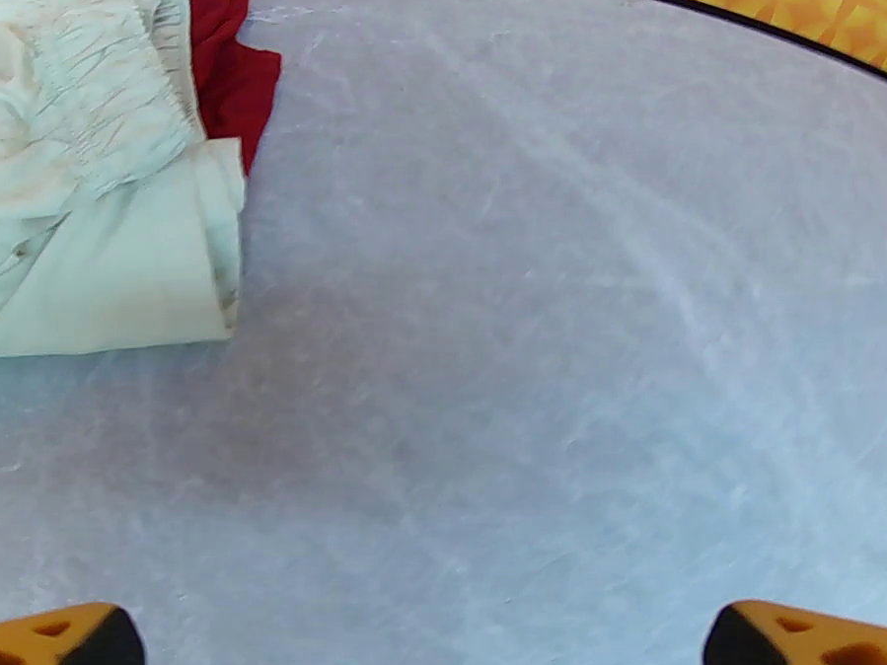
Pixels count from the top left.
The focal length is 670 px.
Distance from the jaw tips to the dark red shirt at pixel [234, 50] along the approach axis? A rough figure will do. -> Approximately 0.31 meters
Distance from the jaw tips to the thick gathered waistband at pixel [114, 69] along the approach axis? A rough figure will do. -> Approximately 0.20 meters
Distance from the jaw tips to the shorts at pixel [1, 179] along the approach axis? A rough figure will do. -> Approximately 0.16 meters
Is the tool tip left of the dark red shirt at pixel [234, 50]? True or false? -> False
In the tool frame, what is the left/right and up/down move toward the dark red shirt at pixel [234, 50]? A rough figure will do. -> Left 0.08 meters, up 0.06 meters
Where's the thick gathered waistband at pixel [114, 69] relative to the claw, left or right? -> Left
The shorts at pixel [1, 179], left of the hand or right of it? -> Left
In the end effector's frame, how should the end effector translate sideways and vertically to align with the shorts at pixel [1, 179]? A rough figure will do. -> Left 0.15 meters, up 0.03 meters
